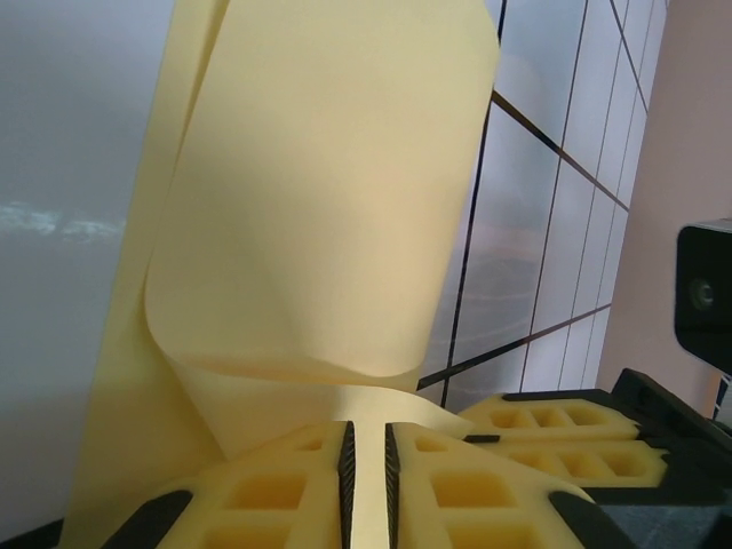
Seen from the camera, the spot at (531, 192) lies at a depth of 20.7 cm.
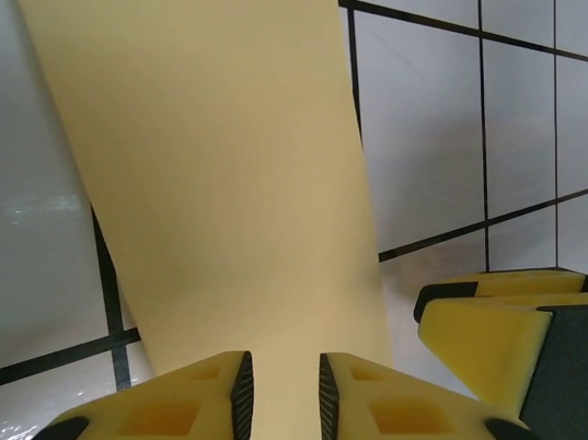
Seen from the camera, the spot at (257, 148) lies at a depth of 13.8 cm.
